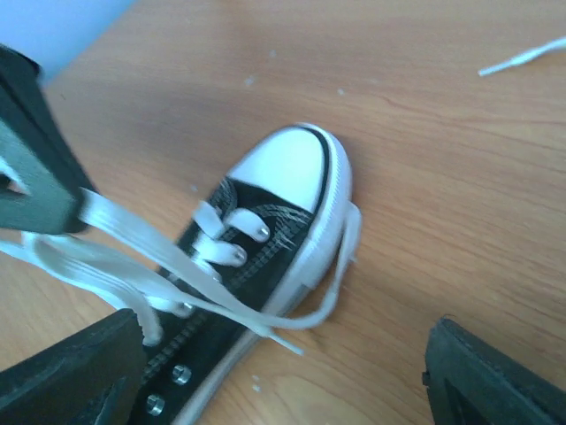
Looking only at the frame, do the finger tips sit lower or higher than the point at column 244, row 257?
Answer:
Lower
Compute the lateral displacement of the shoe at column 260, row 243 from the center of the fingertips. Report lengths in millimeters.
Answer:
Left: 14 mm
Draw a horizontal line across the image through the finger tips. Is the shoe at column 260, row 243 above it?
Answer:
Yes
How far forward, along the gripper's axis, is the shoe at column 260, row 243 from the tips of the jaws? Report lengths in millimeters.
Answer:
75 mm
